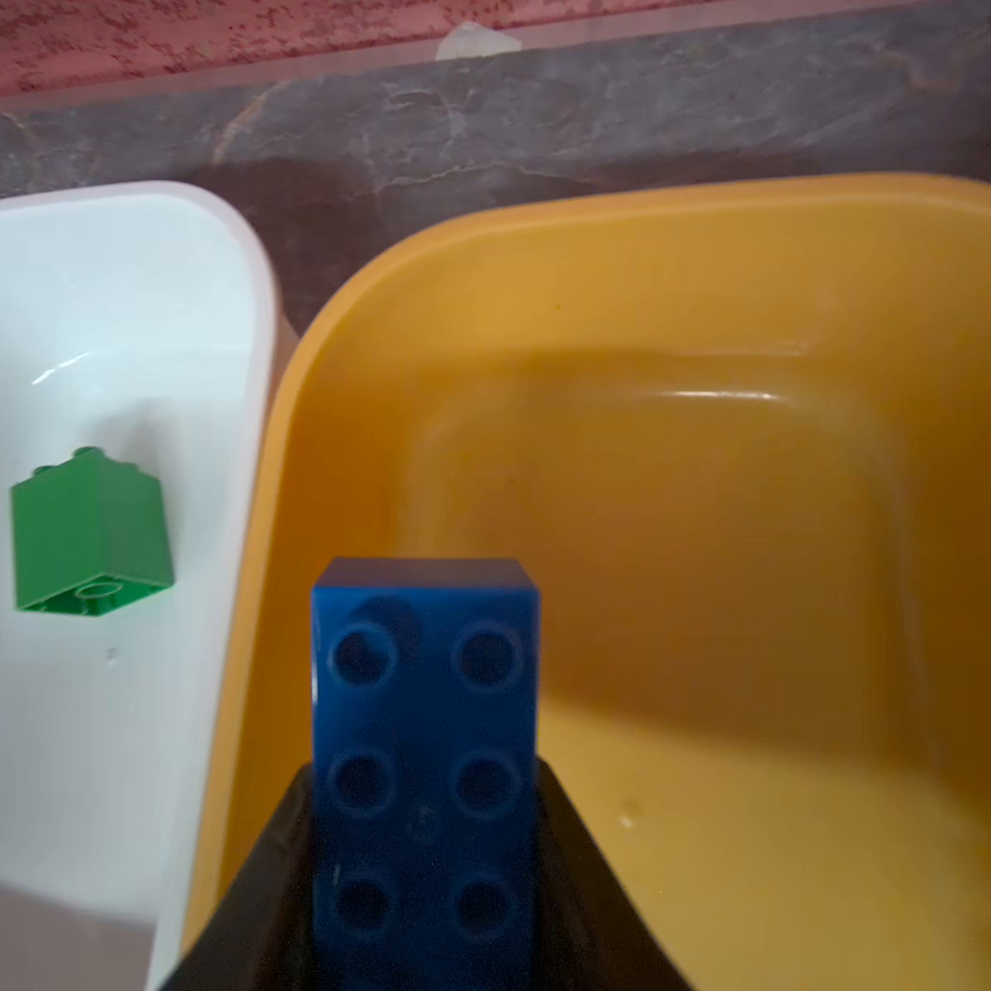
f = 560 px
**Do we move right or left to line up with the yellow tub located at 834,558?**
Looks like right.

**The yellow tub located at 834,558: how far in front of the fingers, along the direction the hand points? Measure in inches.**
That'd be 2.2 in.

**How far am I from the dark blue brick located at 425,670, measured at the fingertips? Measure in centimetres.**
About 3.5 cm straight-line.

